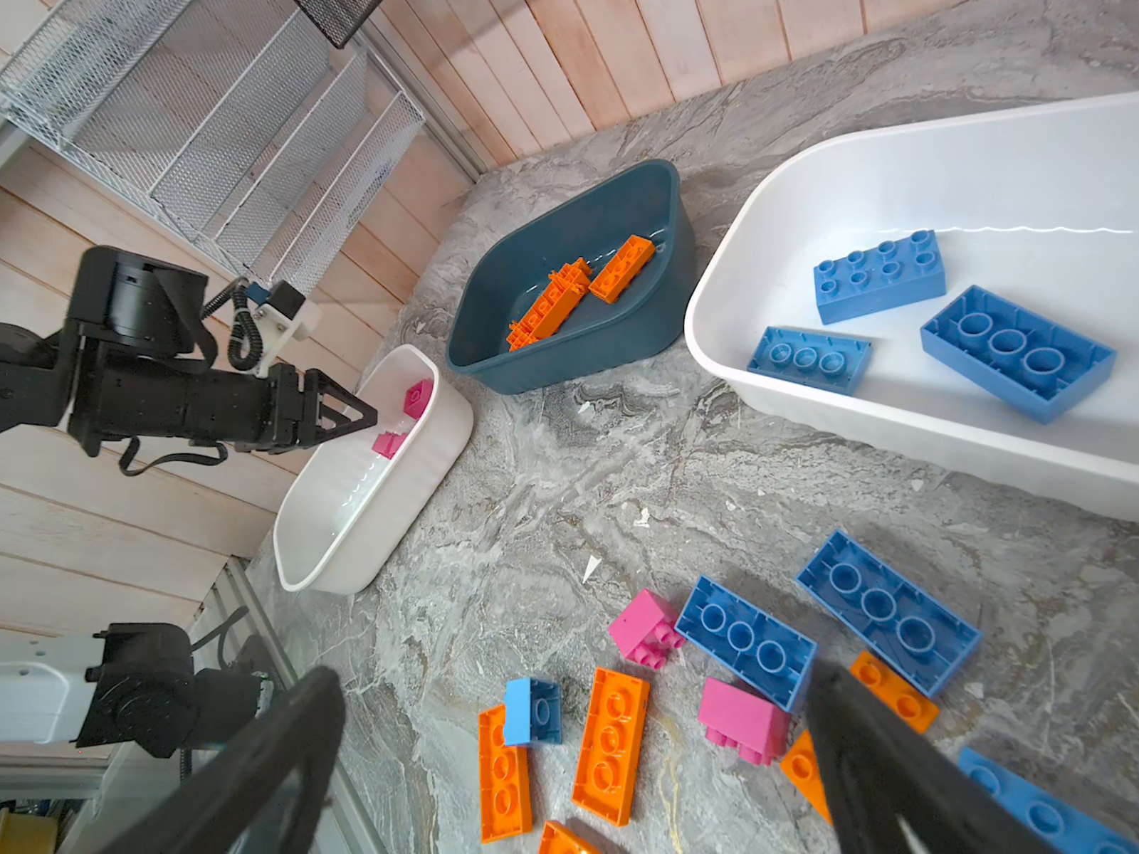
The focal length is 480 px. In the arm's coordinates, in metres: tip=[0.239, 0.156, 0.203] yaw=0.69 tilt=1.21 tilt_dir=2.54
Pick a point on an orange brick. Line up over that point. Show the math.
Orange brick: pixel (605, 778)
Where the gripper would land: (799, 752)
Gap right in the image: about -0.105 m
Gap up in the image: about -0.005 m
Image right, in the arm's axes = (cos(yaw), sin(yaw)) = (cos(0.69), sin(0.69)) = (0.771, 0.637)
Image up, in the arm's axes = (-sin(yaw), cos(yaw)) = (-0.637, 0.771)
Move = gap right * image right + gap up * image up = -0.105 * (0.771, 0.637) + (-0.005) * (-0.637, 0.771) = (-0.078, -0.071) m
Target = tip + move = (0.239, 0.156) + (-0.078, -0.071) = (0.161, 0.085) m
Length of the move = sqrt((-0.078)^2 + (-0.071)^2) = 0.105 m
Lined up before moving (within 0.02 m)? 0.105 >= 0.02, so no
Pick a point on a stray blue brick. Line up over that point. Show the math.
Stray blue brick: pixel (904, 624)
Where the gripper would land: (799, 752)
Gap right in the image: about 0.056 m
Gap up in the image: about 0.041 m
Image right, in the arm's axes = (cos(yaw), sin(yaw)) = (cos(0.69), sin(0.69)) = (0.771, 0.637)
Image up, in the arm's axes = (-sin(yaw), cos(yaw)) = (-0.637, 0.771)
Move = gap right * image right + gap up * image up = 0.056 * (0.771, 0.637) + 0.041 * (-0.637, 0.771) = (0.017, 0.067) m
Target = tip + move = (0.239, 0.156) + (0.017, 0.067) = (0.256, 0.223) m
Length of the move = sqrt(0.017^2 + 0.067^2) = 0.069 m
Lined up before moving (within 0.02 m)? 0.069 >= 0.02, so no
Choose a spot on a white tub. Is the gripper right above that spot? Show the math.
White tub: pixel (1108, 208)
Where the gripper would land: (799, 752)
Gap right in the image: about 0.203 m
Gap up in the image: about 0.198 m
Image right, in the arm's axes = (cos(yaw), sin(yaw)) = (cos(0.69), sin(0.69)) = (0.771, 0.637)
Image up, in the arm's axes = (-sin(yaw), cos(yaw)) = (-0.637, 0.771)
Move = gap right * image right + gap up * image up = 0.203 * (0.771, 0.637) + 0.198 * (-0.637, 0.771) = (0.030, 0.282) m
Target = tip + move = (0.239, 0.156) + (0.030, 0.282) = (0.269, 0.438) m
Length of the move = sqrt(0.030^2 + 0.282^2) = 0.284 m
Lined up (within 0.02 m)? 0.284 >= 0.02, so no
